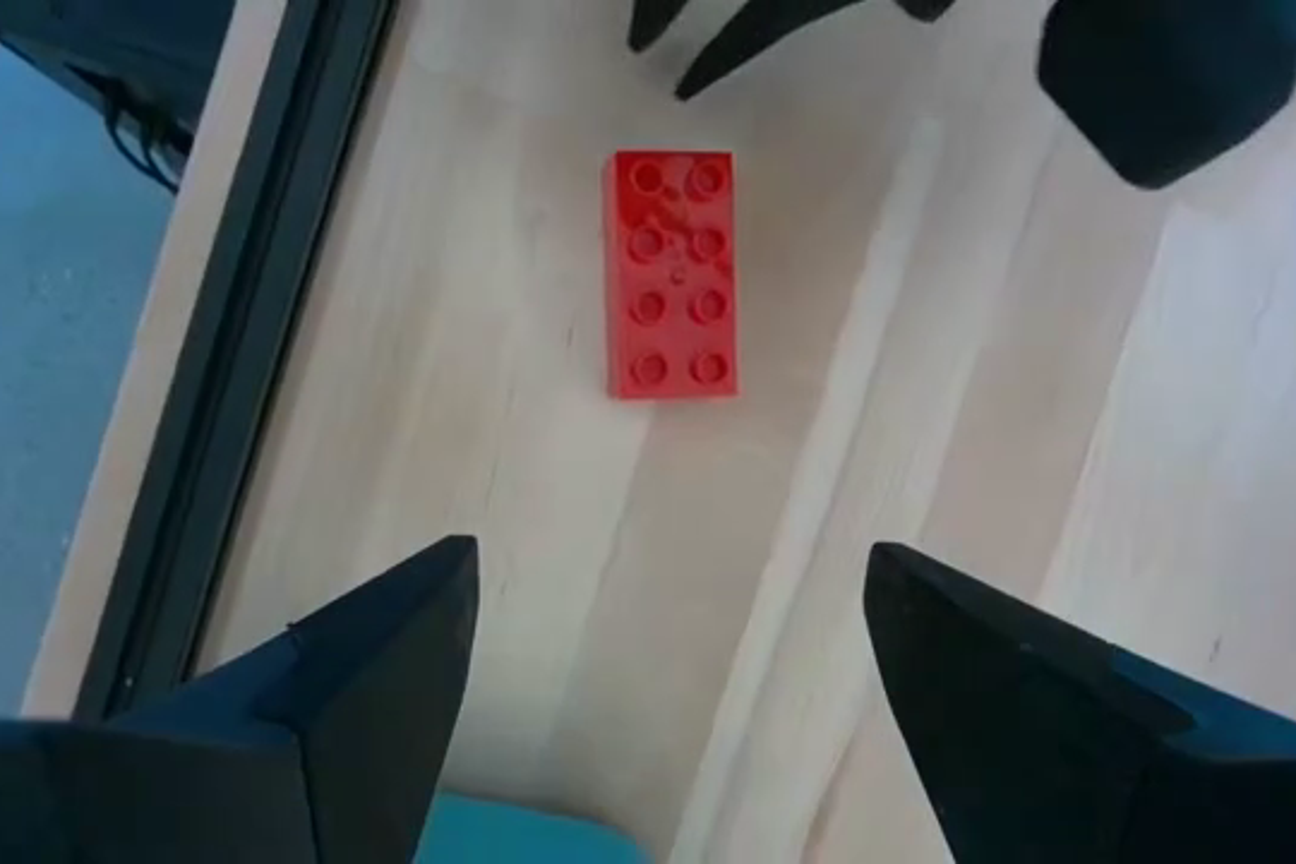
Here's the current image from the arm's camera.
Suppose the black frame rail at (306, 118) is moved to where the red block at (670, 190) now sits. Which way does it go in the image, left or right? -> right
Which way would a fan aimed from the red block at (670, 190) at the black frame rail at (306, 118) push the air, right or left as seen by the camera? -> left
